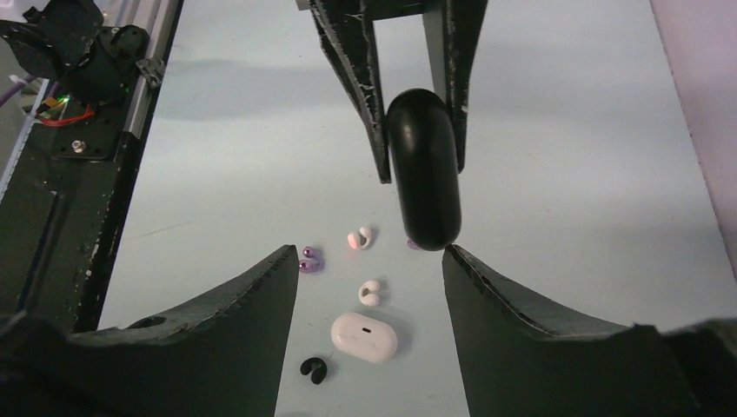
**What's the camera depth reading for point (381, 241) in mm?**
426 mm

**73 mm — is point (323, 37) closer than that to the camera? Reply YES or NO.**
NO

**does point (315, 193) sit closer to the lens than point (362, 377) does
Reply YES or NO.**
NO

